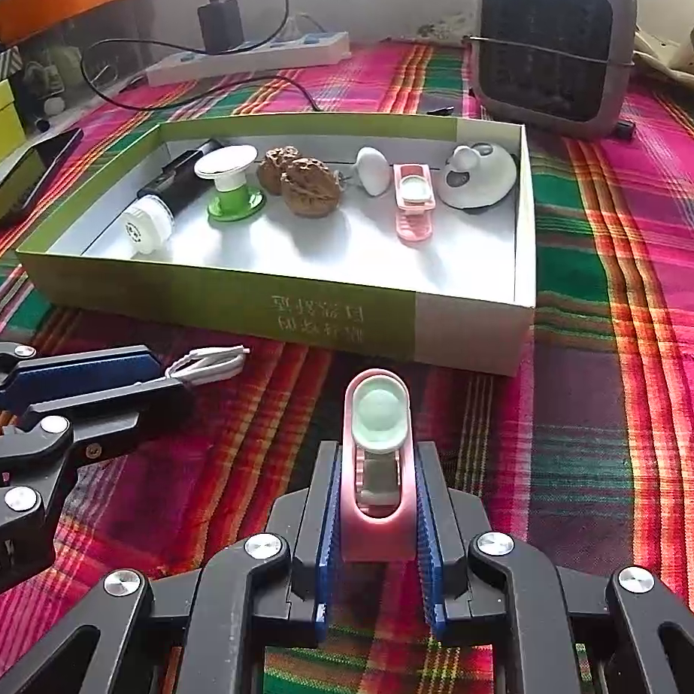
Which lies at the greater depth: the dark phone at [30, 176] or the shallow green-rimmed box at [443, 319]? Answer in a sentence.
=> The dark phone is the more distant one.
Guess how far the pink clip at [385, 536] is from the lens. Tell me briefly.
=> Close to 10.0 cm.
So how far is the dark phone at [30, 176] from the shallow green-rimmed box at [443, 319]? Answer in a sentence.
=> I'd say 39.9 cm.
